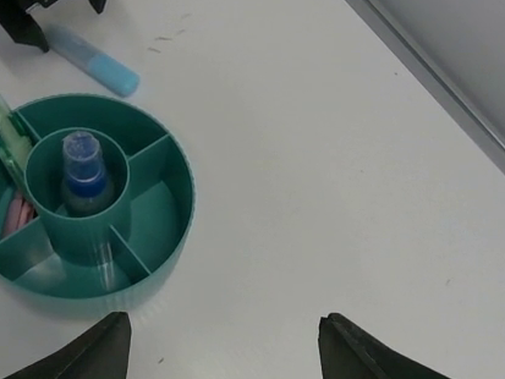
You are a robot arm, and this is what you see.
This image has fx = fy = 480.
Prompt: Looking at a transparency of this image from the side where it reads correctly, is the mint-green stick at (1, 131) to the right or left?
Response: left

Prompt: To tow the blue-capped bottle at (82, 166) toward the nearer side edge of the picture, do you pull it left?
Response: yes

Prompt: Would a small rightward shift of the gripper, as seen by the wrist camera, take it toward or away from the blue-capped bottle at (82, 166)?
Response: away from

